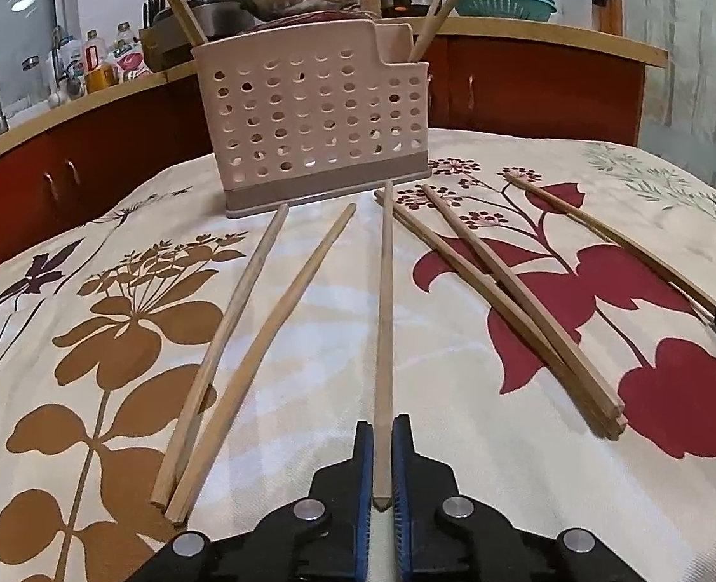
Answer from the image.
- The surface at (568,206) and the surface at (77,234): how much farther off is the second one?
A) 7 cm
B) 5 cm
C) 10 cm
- C
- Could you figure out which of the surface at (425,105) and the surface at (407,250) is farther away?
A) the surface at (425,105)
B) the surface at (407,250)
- A
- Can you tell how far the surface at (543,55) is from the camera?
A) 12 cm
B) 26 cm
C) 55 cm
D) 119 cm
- C
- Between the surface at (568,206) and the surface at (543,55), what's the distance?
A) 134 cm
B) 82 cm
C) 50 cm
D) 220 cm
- C
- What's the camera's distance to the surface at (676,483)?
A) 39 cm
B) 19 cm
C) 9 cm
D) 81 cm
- C
